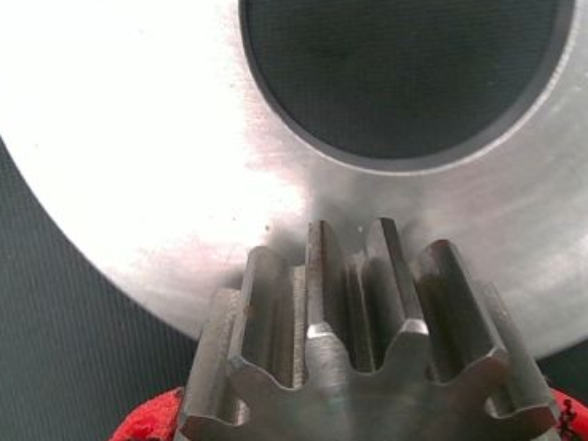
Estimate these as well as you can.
estimated depth of the surface at (296, 350): 7.4 centimetres.
distance between the surface at (16, 283) and the round silver plate at (103, 120): 4.1 centimetres.
the round silver plate at (103, 120) z distance from camera: 9.9 centimetres.
